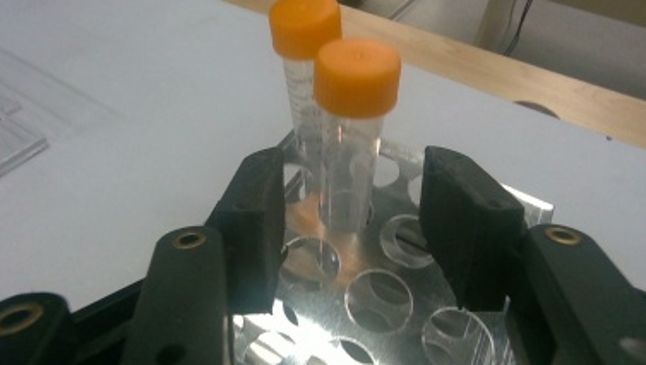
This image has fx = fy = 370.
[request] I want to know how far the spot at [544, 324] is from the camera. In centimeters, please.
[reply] 6.6
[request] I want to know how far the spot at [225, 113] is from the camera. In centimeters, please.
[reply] 26.9
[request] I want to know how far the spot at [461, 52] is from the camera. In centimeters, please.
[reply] 37.1
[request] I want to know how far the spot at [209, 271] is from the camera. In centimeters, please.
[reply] 6.4
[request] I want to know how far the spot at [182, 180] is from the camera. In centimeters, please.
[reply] 22.9
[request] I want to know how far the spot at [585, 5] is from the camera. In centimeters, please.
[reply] 114.3
